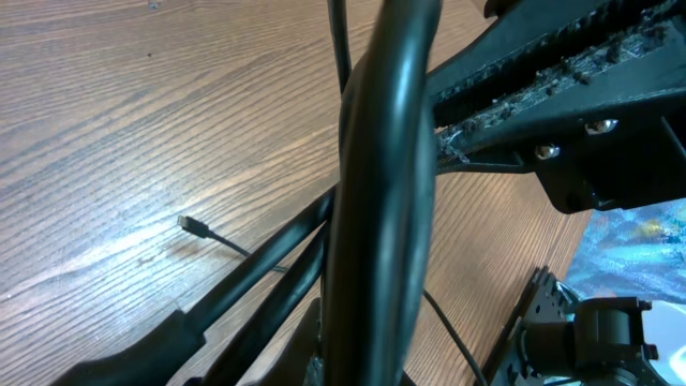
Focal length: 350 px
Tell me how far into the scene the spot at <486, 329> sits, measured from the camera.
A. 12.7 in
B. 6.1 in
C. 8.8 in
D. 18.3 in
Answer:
D
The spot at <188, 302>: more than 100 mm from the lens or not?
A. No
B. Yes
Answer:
B
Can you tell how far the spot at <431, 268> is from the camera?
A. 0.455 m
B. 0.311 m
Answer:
A
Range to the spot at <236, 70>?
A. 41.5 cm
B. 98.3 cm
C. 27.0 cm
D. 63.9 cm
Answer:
A
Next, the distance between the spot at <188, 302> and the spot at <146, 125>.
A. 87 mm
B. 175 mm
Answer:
B
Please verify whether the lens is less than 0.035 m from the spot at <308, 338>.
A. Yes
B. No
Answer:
B
